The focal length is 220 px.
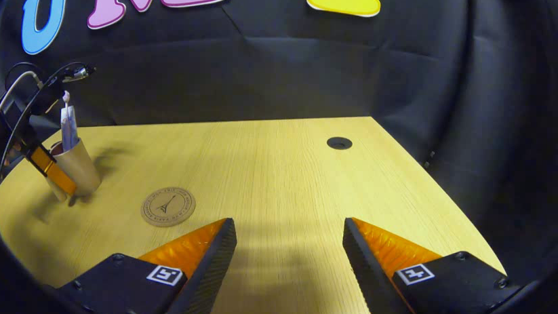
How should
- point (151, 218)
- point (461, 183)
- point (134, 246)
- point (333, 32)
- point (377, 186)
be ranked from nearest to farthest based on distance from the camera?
1. point (134, 246)
2. point (151, 218)
3. point (377, 186)
4. point (333, 32)
5. point (461, 183)

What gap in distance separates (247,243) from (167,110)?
0.46 metres

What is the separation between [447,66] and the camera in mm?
396

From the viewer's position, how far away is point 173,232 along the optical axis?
0.857 feet

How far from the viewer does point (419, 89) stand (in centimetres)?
47.7

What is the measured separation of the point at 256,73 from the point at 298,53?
0.11 meters

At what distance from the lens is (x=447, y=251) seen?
0.625 feet

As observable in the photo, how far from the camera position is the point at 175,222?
10.90 inches

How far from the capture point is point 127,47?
1.150 feet

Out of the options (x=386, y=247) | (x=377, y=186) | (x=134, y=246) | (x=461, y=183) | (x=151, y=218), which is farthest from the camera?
(x=461, y=183)

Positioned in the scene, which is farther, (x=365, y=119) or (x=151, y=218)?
(x=365, y=119)

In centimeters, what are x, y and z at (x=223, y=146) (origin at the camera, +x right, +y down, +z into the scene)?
(-12.4, -2.5, 47.5)

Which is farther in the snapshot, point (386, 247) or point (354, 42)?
point (354, 42)

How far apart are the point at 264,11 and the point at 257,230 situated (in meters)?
0.44

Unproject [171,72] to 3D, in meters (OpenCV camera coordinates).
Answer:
(-0.258, -0.214, 0.432)

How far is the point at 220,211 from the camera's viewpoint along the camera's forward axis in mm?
304

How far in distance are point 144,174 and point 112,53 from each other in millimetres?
342

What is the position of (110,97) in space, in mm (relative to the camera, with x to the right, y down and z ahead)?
(-481, -164, 456)

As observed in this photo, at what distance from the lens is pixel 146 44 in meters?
0.36

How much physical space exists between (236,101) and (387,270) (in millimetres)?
512

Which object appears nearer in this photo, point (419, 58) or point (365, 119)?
point (419, 58)

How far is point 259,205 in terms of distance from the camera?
0.32m

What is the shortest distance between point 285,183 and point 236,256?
0.16 meters
